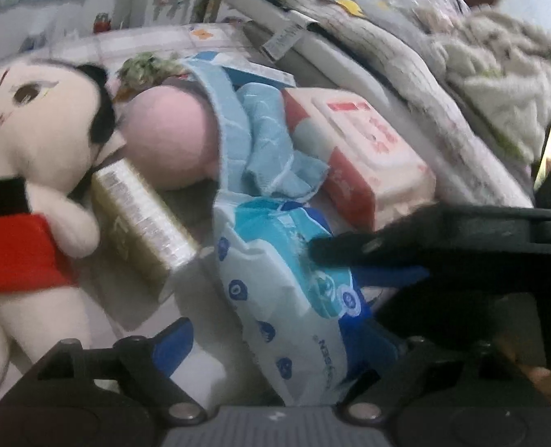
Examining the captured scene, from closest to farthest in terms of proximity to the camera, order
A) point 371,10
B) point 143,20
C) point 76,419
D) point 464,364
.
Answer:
point 76,419 < point 464,364 < point 371,10 < point 143,20

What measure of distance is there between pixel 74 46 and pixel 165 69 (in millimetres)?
207

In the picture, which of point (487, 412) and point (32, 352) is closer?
point (487, 412)

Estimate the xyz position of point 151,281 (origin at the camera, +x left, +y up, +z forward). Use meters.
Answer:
(0.068, -0.030, 0.155)

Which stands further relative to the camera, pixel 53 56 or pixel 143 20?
pixel 143 20

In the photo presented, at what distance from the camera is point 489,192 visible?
26.1 centimetres

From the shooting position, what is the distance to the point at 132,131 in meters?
0.180

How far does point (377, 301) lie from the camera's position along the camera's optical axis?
230 mm

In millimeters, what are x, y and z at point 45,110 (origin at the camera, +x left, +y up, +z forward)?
(125, 66, 124)

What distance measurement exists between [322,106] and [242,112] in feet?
0.400

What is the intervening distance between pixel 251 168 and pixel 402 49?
29.4 centimetres

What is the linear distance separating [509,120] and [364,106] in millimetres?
213

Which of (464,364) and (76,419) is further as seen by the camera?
(464,364)

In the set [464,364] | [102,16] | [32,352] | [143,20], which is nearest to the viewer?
[464,364]

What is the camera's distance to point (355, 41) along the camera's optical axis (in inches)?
13.66

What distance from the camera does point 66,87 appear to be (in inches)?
5.49

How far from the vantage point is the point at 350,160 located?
25.6cm

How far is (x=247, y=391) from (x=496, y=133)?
414mm

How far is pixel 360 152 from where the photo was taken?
0.264 meters

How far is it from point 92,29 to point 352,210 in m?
1.630

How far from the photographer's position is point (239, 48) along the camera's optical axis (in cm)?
43.4

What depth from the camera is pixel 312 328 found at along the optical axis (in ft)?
0.442

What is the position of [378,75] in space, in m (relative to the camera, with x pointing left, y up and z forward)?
(-0.127, 0.188, 0.335)
